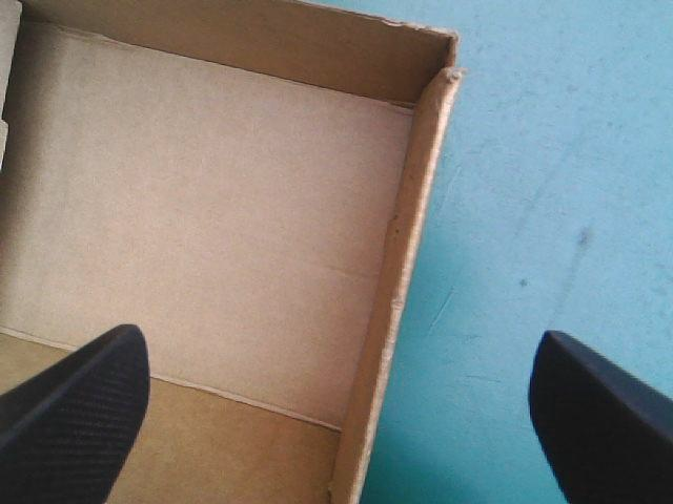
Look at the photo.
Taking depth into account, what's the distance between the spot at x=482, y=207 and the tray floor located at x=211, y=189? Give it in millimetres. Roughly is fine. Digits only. 146
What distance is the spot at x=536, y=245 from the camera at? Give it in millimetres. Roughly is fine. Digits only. 270
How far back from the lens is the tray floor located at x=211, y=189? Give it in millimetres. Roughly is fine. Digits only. 287
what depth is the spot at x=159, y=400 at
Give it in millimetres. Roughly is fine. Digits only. 274
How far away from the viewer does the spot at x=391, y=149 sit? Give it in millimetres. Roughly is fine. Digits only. 276
